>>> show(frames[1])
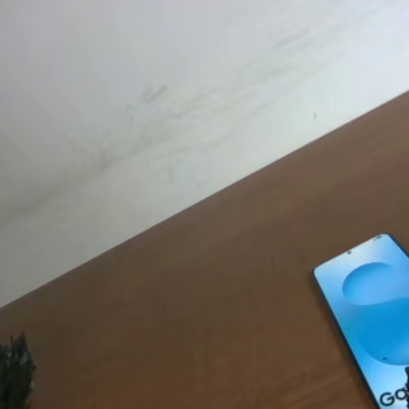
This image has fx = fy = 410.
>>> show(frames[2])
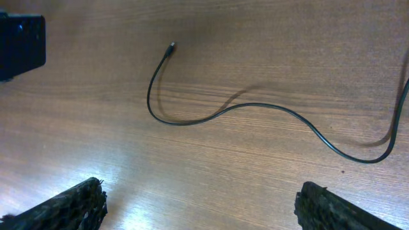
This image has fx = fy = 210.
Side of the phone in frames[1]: right.
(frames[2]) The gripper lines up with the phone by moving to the left.
